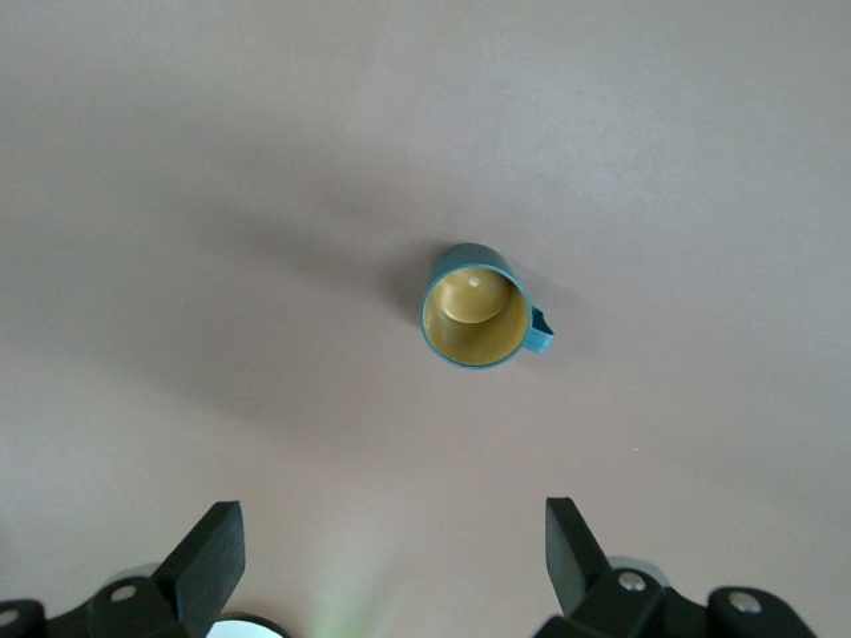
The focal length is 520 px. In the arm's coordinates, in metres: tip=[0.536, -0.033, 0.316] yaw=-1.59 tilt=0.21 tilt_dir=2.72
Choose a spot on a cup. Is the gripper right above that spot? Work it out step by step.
Cup: at (475, 306)
Where the gripper would land: (441, 283)
Gap right in the image ≈ 0.030 m
Gap up in the image ≈ -0.020 m
Image right, in the arm's axes = (cos(yaw), sin(yaw)) = (cos(-1.59), sin(-1.59)) = (-0.019, -1.000)
Image up, in the arm's axes = (-sin(yaw), cos(yaw)) = (1.000, -0.019)
Move = gap right × image right + gap up × image up = 0.030 × (-0.019, -1.000) + (-0.020) × (1.000, -0.019) = (-0.021, -0.030) m
Target = tip + move = (0.536, -0.033) + (-0.021, -0.030) = (0.515, -0.063) m
Distance to move = √((-0.021)² + (-0.030)²) = 0.037 m
Lined up (within 0.02 m)? 0.037 ≥ 0.02, so no
